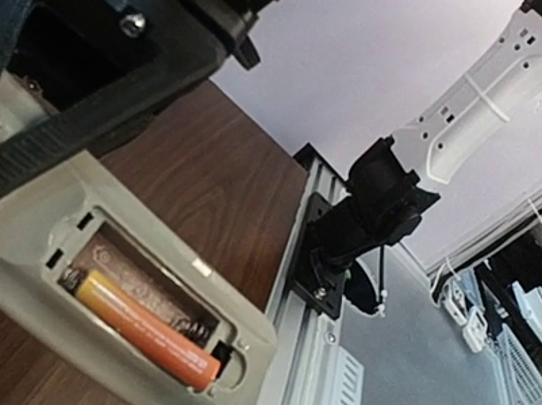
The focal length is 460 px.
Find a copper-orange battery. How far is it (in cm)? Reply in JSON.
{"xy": [137, 324], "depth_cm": 11.1}
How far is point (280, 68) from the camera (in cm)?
63.8
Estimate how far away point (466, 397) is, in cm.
55.4
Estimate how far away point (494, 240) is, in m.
0.645
